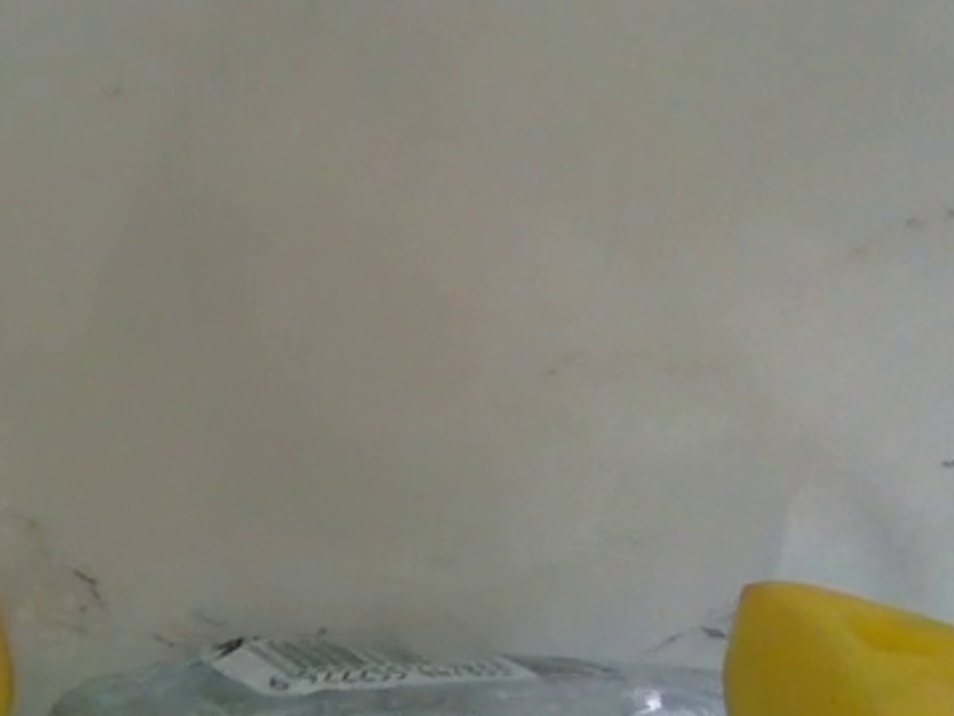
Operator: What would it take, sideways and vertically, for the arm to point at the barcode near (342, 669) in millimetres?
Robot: left: 3, down: 14
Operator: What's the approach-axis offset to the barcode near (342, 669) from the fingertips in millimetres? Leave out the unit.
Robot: 8
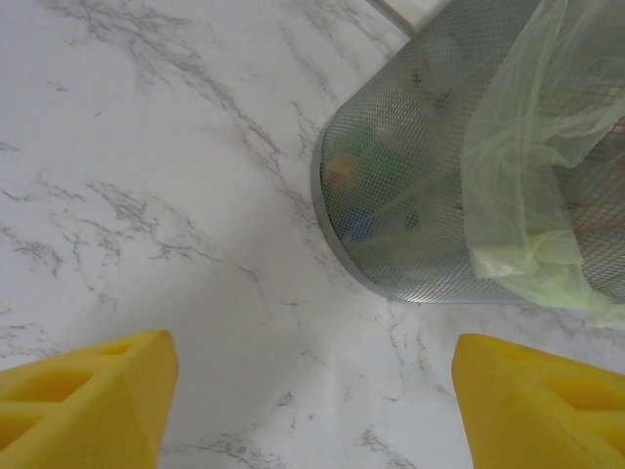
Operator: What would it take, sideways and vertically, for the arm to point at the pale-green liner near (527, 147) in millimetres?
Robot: right: 93, up: 23
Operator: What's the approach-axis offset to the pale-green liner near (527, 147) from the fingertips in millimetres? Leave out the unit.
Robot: 98
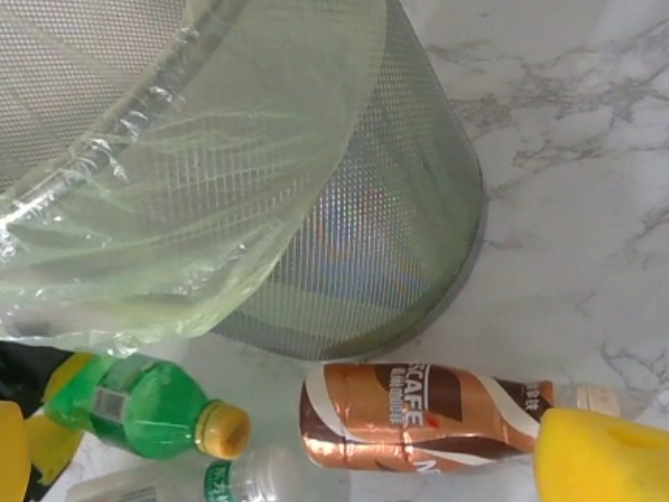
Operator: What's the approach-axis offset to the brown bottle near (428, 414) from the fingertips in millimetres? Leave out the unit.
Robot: 174
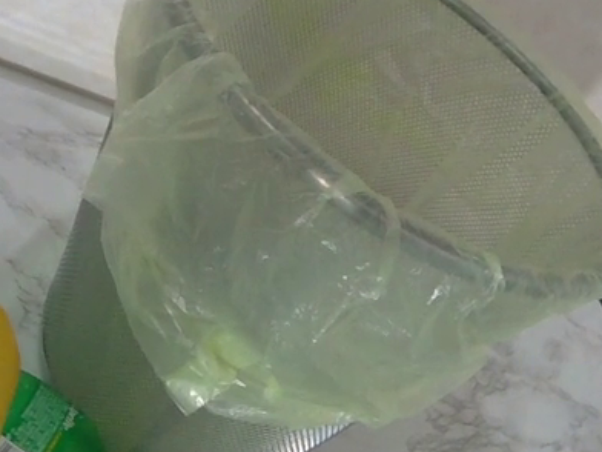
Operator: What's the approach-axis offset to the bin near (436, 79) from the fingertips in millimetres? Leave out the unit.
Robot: 317
